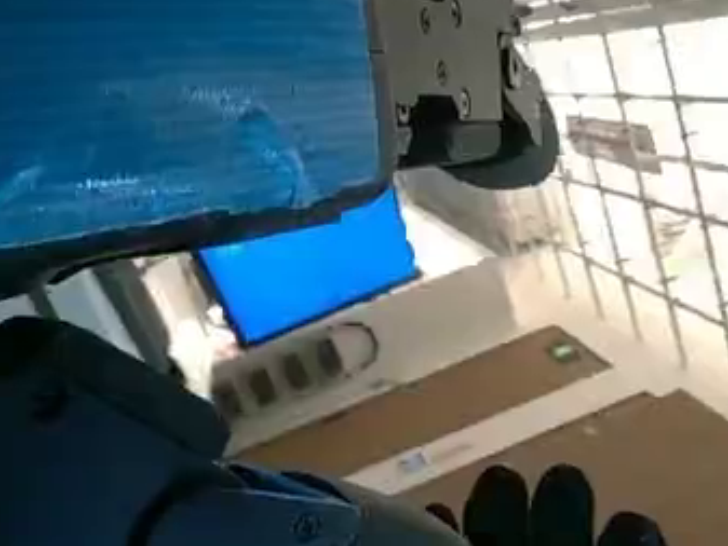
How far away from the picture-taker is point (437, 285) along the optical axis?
4805 mm

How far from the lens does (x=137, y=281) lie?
136.2cm

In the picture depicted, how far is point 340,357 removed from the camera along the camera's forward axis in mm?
4801

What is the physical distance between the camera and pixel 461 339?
15.878 ft

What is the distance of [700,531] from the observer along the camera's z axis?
2.658 metres

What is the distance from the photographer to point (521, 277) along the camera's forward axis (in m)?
5.176

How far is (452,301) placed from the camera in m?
4.820

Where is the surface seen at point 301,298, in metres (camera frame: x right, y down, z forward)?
(-0.104, 0.045, 1.431)

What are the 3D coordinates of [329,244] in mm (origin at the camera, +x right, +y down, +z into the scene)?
(-56, -44, 1403)

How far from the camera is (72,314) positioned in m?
1.140

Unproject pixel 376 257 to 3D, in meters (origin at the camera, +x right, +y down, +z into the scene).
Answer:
(0.023, -0.024, 1.425)

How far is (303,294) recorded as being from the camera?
142.9cm
